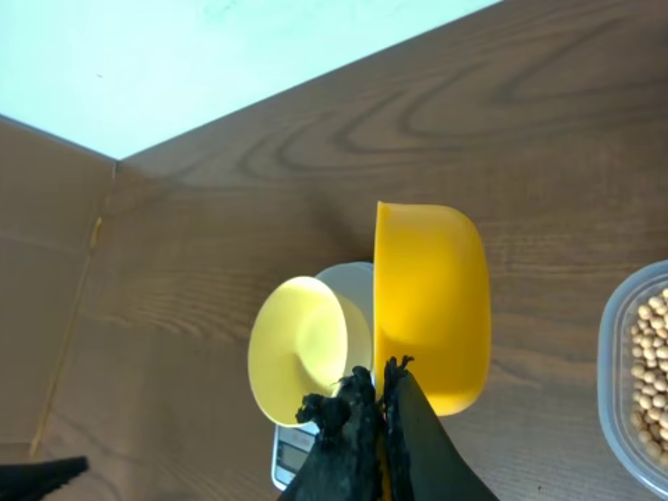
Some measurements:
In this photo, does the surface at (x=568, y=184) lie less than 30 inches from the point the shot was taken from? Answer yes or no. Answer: yes
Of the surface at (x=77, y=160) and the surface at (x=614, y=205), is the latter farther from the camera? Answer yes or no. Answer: no
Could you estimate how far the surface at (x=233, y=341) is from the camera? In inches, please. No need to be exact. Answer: 22 inches
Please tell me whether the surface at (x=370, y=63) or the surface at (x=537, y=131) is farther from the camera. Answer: the surface at (x=370, y=63)
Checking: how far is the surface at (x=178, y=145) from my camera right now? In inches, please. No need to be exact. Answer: 33 inches
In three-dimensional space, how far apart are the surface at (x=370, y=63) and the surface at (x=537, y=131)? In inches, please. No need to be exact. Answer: 9 inches
